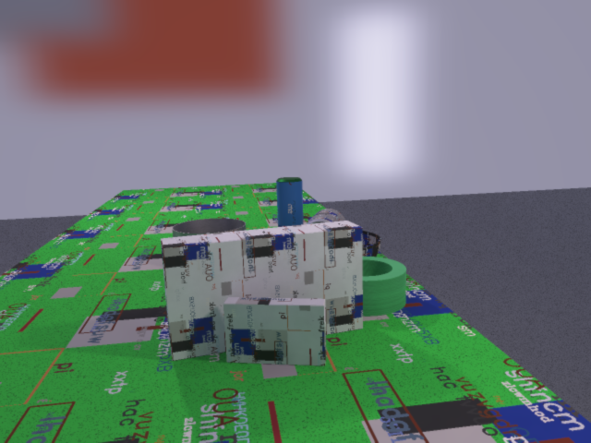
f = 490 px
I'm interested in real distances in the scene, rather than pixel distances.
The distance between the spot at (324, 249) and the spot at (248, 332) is 0.126 meters.
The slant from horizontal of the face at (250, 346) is 90 degrees.
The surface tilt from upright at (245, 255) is 0 degrees.
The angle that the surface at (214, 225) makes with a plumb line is 0 degrees.
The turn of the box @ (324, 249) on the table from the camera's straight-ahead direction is 73 degrees.
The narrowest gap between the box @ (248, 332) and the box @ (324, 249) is 0.008 meters.
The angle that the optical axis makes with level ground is 12 degrees.
